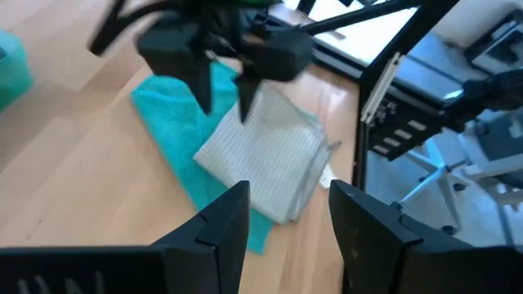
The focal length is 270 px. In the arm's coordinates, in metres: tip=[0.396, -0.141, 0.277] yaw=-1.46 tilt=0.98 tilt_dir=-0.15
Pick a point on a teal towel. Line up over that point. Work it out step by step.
Teal towel: at (181, 126)
Spot straight below the gripper: (191, 280)
Gap right in the image: about -0.051 m
Gap up in the image: about 0.220 m
Image right, in the arm's axes = (cos(yaw), sin(yaw)) = (cos(-1.46), sin(-1.46)) = (0.111, -0.994)
Image up, in the arm's axes = (-sin(yaw), cos(yaw)) = (0.994, 0.111)
Move = gap right * image right + gap up * image up = -0.051 * (0.111, -0.994) + 0.220 * (0.994, 0.111) = (0.213, 0.075) m
Goal = tip + move = (0.396, -0.141) + (0.213, 0.075) = (0.609, -0.066) m
Length of the move = sqrt(0.213^2 + 0.075^2) = 0.226 m
Lined up already (within 0.02 m)? 0.226 >= 0.02, so no
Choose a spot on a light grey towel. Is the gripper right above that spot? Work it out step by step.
Light grey towel: at (273, 151)
Spot straight below the gripper: (191, 280)
Gap right in the image: about 0.106 m
Gap up in the image: about 0.206 m
Image right, in the arm's axes = (cos(yaw), sin(yaw)) = (cos(-1.46), sin(-1.46)) = (0.111, -0.994)
Image up, in the arm's axes = (-sin(yaw), cos(yaw)) = (0.994, 0.111)
Move = gap right * image right + gap up * image up = 0.106 * (0.111, -0.994) + 0.206 * (0.994, 0.111) = (0.217, -0.082) m
Goal = tip + move = (0.396, -0.141) + (0.217, -0.082) = (0.613, -0.223) m
Length of the move = sqrt(0.217^2 + (-0.082)^2) = 0.232 m
Lined up (within 0.02 m)? 0.232 >= 0.02, so no
